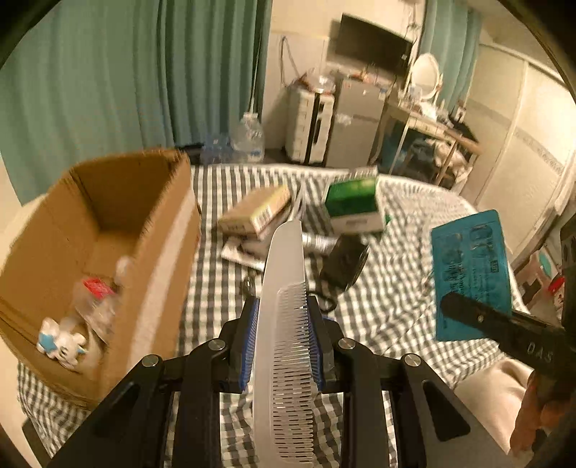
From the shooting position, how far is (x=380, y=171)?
1907mm

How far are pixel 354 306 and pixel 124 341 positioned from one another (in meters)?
0.276

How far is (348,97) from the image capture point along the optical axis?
1.311 metres

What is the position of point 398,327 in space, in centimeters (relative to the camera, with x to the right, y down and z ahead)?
(16.9, 11.5, 27.0)

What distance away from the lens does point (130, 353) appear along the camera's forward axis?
120 mm

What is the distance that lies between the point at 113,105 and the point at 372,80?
6.649ft

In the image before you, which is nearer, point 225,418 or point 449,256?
point 449,256

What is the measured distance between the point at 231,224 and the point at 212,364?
270 millimetres

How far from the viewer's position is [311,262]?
13.26 inches

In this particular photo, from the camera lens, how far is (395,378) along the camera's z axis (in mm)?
66

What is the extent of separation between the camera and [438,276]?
0.153 meters

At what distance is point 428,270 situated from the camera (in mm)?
343

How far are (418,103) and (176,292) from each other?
2.305m

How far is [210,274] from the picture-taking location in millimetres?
312

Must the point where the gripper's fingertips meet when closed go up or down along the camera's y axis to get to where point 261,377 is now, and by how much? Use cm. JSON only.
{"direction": "down", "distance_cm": 3.1}

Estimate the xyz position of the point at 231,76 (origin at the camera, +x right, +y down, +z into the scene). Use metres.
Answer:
(-0.407, -1.438, 1.455)

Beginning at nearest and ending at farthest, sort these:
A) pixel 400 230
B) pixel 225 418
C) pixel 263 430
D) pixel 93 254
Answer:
pixel 263 430 < pixel 225 418 < pixel 93 254 < pixel 400 230

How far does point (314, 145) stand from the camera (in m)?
1.590

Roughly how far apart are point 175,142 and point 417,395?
7.532 feet

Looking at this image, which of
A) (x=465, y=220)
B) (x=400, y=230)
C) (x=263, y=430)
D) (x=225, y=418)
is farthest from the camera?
(x=400, y=230)

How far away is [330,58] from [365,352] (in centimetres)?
210.0

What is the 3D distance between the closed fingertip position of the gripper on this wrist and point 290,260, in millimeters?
29

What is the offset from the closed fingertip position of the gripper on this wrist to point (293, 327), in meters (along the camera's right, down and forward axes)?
(0.008, 0.009, -0.016)

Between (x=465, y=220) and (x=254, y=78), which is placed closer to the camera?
(x=465, y=220)

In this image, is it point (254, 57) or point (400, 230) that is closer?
point (400, 230)

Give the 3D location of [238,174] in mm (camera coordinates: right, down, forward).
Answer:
(-86, -150, 444)

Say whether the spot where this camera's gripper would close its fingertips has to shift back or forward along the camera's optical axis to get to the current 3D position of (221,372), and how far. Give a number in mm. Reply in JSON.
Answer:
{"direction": "back", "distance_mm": 57}
